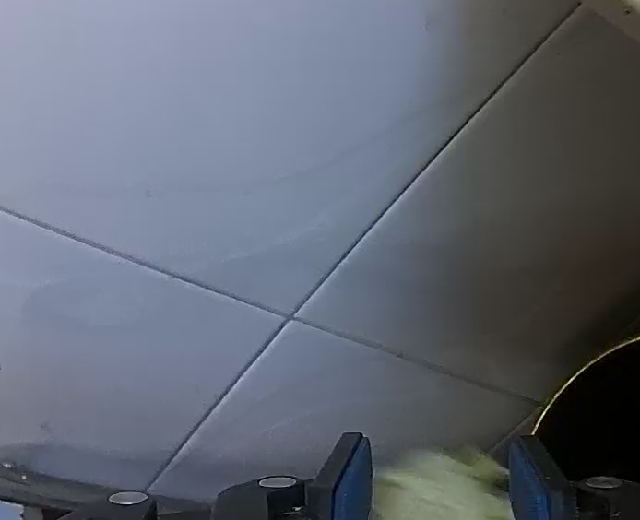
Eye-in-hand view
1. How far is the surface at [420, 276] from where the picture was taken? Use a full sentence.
By my estimate, the surface at [420, 276] is 36.5 cm from the camera.
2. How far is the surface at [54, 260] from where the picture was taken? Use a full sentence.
By my estimate, the surface at [54, 260] is 29.7 cm from the camera.
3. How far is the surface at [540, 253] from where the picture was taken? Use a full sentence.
By my estimate, the surface at [540, 253] is 37.7 cm from the camera.
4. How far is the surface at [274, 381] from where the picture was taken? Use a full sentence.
By my estimate, the surface at [274, 381] is 39.0 cm from the camera.
